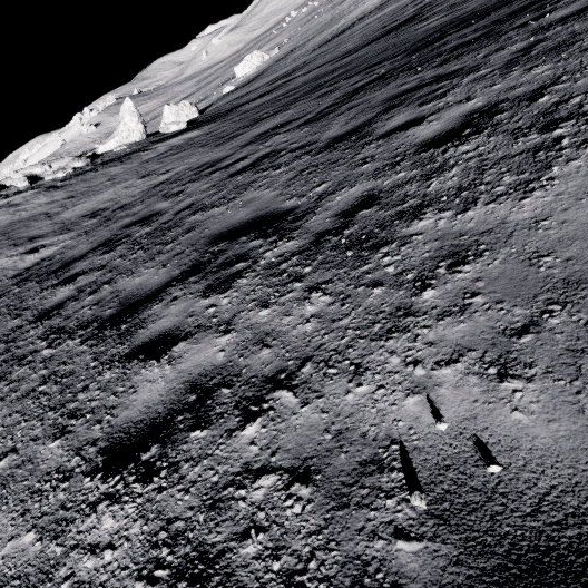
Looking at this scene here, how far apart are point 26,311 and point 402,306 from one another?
624cm

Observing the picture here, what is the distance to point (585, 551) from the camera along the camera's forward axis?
104cm

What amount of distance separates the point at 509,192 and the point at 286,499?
8.42ft

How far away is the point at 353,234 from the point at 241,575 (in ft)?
8.39

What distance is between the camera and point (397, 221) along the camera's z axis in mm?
3034

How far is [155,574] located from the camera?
153cm

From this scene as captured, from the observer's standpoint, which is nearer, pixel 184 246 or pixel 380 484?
pixel 380 484

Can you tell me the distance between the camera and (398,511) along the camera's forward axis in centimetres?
134

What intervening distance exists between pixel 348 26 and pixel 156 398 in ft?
180

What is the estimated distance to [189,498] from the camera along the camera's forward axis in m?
1.77

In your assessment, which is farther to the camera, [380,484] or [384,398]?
[384,398]

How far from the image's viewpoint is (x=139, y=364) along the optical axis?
9.85 ft

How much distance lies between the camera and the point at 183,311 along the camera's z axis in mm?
3436

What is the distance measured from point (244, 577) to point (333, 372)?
3.43ft

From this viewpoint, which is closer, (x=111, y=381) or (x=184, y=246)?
(x=111, y=381)

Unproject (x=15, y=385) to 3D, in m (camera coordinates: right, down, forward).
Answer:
(-3.04, 1.01, 3.78)

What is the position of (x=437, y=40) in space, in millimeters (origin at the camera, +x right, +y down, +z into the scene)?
(3647, -6428, 9632)

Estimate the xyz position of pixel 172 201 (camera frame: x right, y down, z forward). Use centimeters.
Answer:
(-256, -193, 760)

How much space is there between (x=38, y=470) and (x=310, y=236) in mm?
2900

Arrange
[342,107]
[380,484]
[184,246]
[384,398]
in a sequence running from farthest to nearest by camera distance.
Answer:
1. [342,107]
2. [184,246]
3. [384,398]
4. [380,484]

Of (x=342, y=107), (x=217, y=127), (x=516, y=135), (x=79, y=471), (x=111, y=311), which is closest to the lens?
(x=79, y=471)

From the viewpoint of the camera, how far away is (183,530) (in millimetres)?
1644

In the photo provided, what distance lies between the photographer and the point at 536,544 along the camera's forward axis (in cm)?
110
